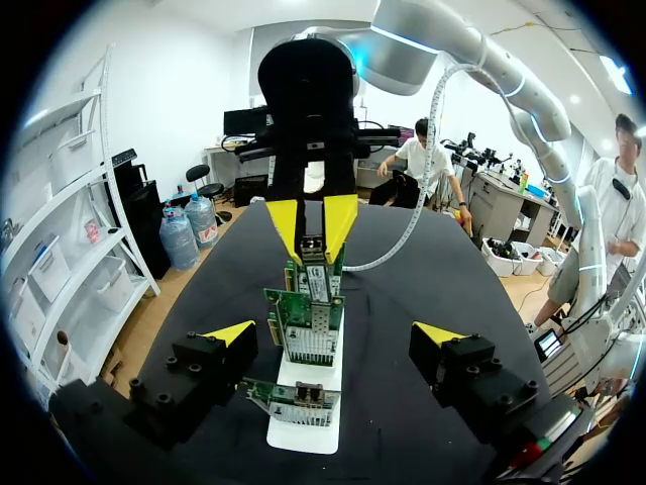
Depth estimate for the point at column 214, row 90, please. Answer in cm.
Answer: 193 cm
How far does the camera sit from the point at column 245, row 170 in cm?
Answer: 290 cm
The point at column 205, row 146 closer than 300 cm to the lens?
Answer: Yes
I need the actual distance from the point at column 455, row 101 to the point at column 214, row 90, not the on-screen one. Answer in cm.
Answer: 330 cm
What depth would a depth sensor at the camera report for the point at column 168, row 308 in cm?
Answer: 109 cm
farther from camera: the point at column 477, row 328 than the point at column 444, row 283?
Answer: No
